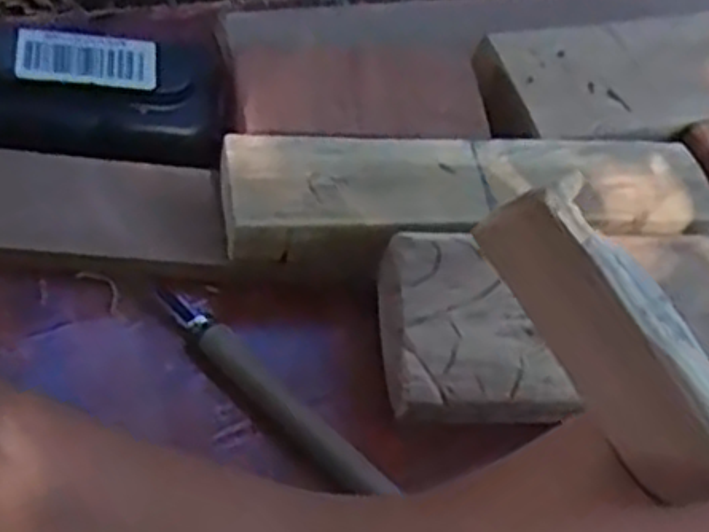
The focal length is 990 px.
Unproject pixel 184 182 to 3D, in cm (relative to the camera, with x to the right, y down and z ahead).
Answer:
(-6.2, -3.0, 35.4)

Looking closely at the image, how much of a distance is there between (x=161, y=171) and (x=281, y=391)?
9.3cm

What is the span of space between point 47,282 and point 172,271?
43mm

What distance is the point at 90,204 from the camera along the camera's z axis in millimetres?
341

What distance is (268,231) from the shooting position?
12.94 inches

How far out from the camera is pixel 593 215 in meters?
0.359

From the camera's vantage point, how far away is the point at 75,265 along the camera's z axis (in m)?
0.330

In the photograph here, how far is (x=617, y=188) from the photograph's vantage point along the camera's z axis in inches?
14.35

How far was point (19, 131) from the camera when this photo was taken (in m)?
0.343

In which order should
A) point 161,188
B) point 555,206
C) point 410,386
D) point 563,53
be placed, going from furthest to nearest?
point 563,53 > point 161,188 > point 410,386 > point 555,206

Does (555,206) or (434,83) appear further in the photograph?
(434,83)

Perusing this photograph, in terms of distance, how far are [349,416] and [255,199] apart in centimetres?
8.0

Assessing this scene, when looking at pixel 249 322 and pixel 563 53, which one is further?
pixel 563 53

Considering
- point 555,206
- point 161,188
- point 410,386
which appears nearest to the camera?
point 555,206

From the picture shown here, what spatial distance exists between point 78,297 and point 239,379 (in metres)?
0.062

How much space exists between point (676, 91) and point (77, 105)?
0.238m

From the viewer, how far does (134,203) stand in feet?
1.142

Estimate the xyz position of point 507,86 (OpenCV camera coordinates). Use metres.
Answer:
(0.059, -0.070, 0.398)

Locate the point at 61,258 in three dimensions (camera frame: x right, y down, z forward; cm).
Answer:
(-10.0, -0.3, 33.0)

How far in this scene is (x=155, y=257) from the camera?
13.15 inches

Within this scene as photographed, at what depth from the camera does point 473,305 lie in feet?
1.044

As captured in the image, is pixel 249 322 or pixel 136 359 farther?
pixel 249 322

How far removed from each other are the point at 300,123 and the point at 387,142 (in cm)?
3.2
